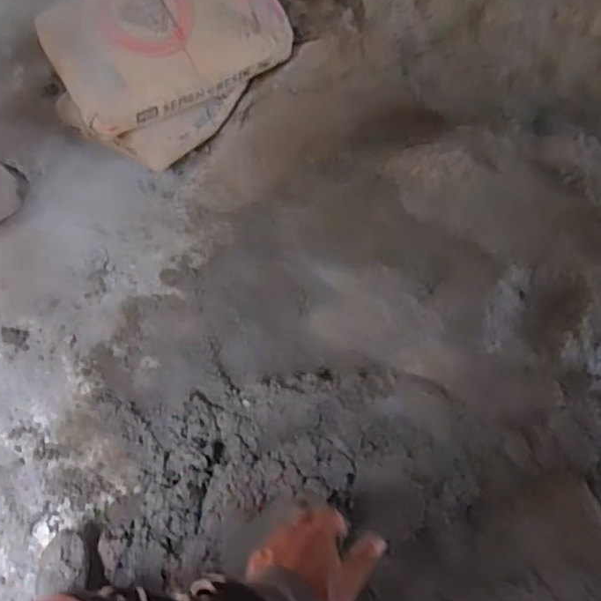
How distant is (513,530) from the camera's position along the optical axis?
1384mm

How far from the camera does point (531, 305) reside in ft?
5.28

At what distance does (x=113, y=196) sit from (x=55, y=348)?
0.47 metres

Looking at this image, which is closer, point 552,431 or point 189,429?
point 189,429

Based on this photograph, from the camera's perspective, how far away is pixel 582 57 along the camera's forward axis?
6.744ft

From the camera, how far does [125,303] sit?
149.9 centimetres

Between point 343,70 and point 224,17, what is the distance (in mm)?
380

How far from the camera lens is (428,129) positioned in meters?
1.88

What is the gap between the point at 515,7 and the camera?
1.94 metres

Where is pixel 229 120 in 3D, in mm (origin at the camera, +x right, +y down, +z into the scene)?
(-207, -488, 1726)

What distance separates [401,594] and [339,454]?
31.8 centimetres

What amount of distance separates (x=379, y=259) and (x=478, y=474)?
579mm

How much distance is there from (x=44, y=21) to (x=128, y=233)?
565 millimetres

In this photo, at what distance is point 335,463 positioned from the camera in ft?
4.47

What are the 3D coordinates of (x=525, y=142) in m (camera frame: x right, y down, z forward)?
(0.548, -0.386, 1.728)

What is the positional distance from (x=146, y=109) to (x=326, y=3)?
61.4 cm

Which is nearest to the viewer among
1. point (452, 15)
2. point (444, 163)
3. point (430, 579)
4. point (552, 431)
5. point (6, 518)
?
point (6, 518)

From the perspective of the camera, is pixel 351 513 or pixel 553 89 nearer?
pixel 351 513

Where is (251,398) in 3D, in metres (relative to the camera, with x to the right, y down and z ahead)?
(-0.117, 0.232, 1.395)

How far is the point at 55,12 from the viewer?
1.53 meters

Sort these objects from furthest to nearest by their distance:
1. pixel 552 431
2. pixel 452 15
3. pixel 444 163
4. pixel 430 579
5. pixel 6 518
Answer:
pixel 452 15 > pixel 444 163 > pixel 552 431 > pixel 430 579 > pixel 6 518

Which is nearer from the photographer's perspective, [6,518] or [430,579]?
[6,518]

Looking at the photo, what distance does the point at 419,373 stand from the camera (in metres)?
1.53
